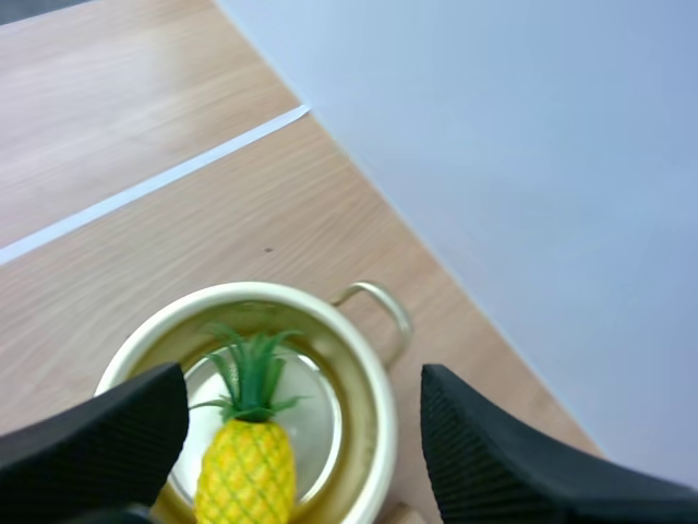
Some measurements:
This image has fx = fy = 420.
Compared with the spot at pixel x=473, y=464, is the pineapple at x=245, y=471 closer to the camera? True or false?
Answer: false
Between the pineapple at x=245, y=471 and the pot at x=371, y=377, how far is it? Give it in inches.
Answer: 3.3
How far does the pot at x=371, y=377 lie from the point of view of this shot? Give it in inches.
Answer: 9.8
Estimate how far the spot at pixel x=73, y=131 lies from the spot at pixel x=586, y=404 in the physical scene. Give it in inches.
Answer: 19.0
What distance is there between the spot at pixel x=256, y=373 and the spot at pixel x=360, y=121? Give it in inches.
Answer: 8.9
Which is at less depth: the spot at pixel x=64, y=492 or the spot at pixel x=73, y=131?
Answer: spot at pixel x=64, y=492
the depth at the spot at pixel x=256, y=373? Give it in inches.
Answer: 9.7
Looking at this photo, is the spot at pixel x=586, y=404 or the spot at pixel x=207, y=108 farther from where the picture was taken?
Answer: spot at pixel x=207, y=108
